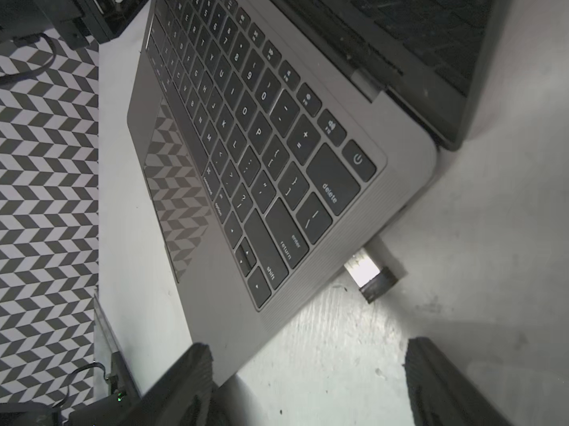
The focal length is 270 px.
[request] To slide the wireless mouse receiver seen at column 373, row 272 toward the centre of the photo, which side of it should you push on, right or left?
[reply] right
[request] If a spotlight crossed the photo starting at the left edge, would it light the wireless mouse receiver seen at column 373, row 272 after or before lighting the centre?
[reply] after
